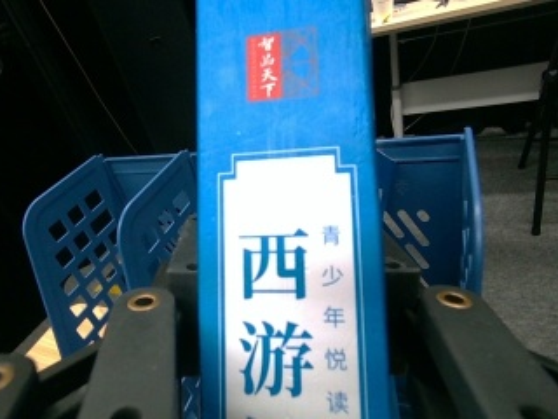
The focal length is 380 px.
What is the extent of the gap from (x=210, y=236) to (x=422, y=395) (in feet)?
0.156

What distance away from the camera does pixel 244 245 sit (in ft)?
0.230

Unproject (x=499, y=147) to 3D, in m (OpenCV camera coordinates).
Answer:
(1.037, -0.293, 1.883)

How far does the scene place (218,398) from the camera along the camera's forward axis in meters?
0.069

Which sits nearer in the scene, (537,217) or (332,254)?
(332,254)

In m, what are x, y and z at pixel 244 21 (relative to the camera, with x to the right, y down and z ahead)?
(-0.007, -0.036, 0.072)

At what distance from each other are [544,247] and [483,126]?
847 mm

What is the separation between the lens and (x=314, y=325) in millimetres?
68

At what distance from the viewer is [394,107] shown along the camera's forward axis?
1.804 m

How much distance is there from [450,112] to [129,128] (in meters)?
1.561

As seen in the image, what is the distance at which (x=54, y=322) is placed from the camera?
0.243 metres

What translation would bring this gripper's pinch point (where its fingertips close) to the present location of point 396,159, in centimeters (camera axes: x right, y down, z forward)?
(6.5, -3.4, 10.1)

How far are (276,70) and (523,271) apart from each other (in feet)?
4.785

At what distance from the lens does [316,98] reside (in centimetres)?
7.0

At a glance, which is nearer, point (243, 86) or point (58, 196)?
point (243, 86)

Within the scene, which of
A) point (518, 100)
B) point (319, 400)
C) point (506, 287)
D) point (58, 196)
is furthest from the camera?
point (518, 100)

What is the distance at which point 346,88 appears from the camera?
0.228 feet

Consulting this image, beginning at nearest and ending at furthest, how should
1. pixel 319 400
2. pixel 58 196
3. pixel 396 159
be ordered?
pixel 319 400 < pixel 396 159 < pixel 58 196

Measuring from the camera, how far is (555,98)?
1.231 m

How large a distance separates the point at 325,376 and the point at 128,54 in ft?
5.195

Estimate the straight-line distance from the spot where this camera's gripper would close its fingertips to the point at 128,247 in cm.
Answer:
11.9

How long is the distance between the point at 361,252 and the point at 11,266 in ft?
5.226

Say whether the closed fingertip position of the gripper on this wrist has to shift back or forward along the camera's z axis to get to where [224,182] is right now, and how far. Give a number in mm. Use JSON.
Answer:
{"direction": "back", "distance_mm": 42}

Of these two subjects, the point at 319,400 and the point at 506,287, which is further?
the point at 506,287

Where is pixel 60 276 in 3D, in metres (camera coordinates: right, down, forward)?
(-0.150, 0.046, 0.247)

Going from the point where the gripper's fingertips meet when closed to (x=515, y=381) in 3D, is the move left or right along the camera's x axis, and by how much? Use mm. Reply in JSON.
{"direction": "right", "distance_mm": 33}

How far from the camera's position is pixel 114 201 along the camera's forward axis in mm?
290
